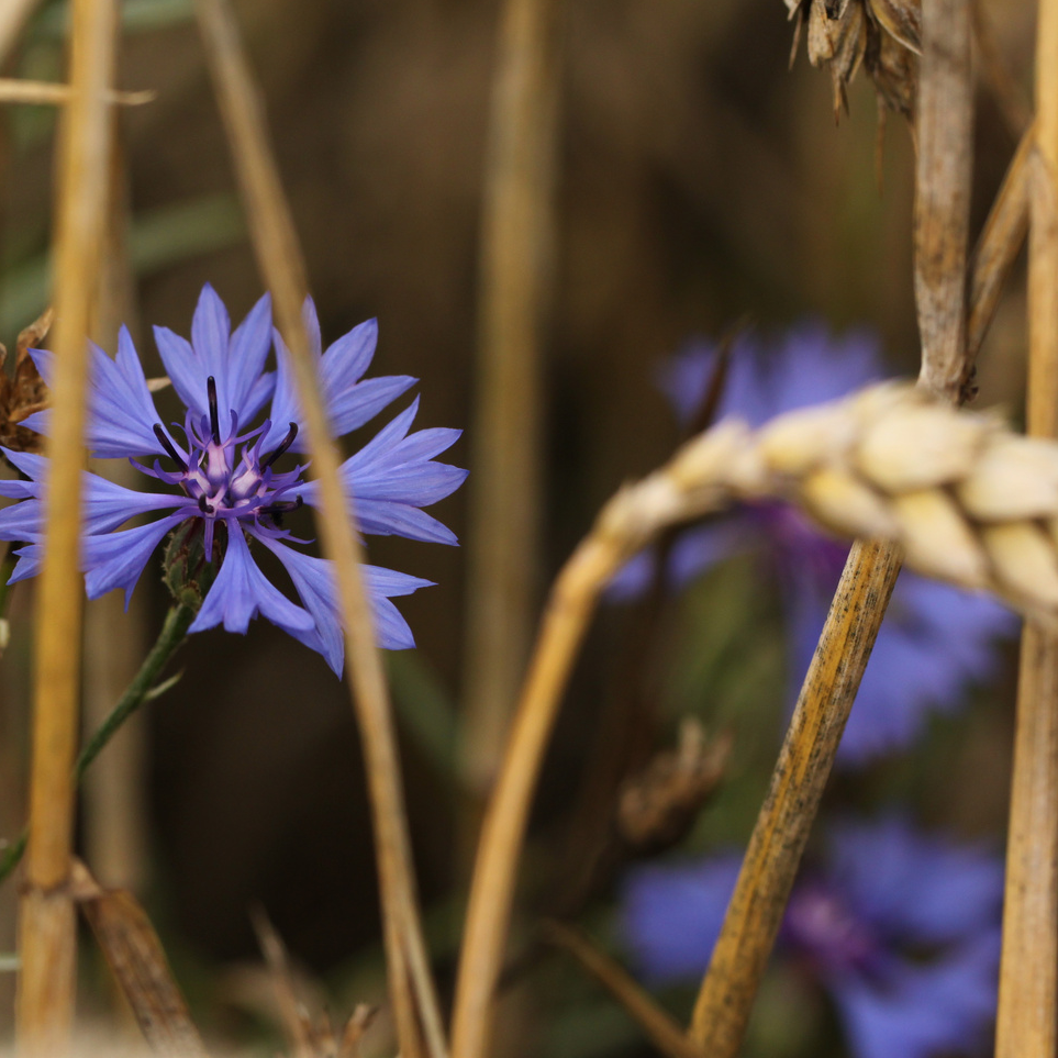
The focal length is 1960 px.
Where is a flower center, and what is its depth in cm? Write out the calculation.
Pixel: (227, 465)
Edges: (154, 434), (297, 503)
Span in pixels = √((297 - 154)² + (503 - 434)²) = 159 px
True span ≈ 1.4 cm
Distance = focal length × true span / span in pixels = 1960 × 1.4 / 159 = 17.3 cm
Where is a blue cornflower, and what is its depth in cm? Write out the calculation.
Pixel: (240, 474)
Edges: (4, 452), (454, 491)
Span in pixels = √((454 - 4)² + (491 - 452)²) = 452 px
True span ≈ 3.8 cm
Distance = focal length × true span / span in pixels = 1960 × 3.8 / 452 = 16.5 cm
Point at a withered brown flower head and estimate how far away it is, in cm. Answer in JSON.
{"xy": [13, 393], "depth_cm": 15.7}
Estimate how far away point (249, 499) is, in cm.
17.0
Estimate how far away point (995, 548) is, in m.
0.127
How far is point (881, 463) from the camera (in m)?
0.126
